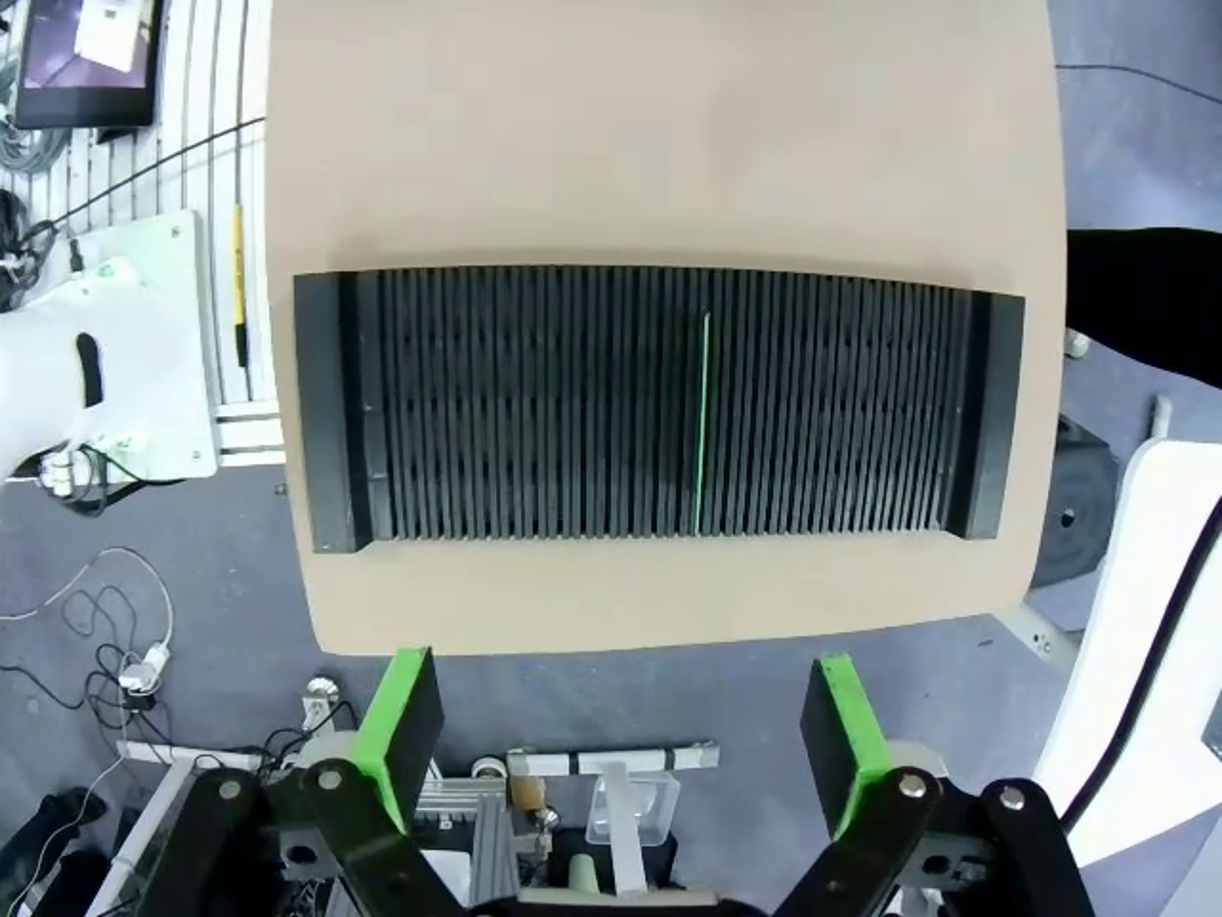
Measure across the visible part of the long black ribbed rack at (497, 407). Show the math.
Real size ≈ 17.8 cm
Opposite edges: (656, 267), (663, 538)
Size in pixels = sqrt((663 - 656)^2 + (538 - 267)^2) = 271 px
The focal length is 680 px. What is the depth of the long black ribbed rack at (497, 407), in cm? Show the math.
Depth = focal length * real size / size in pixels = 680 * 17.8 / 271 = 44.7 cm
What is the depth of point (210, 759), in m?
1.52
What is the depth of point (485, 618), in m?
0.49
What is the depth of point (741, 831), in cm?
171.2
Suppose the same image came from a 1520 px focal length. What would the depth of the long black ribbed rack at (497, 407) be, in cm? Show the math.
Depth = focal length * real size / size in pixels = 1520 * 17.8 / 271 = 99.8 cm
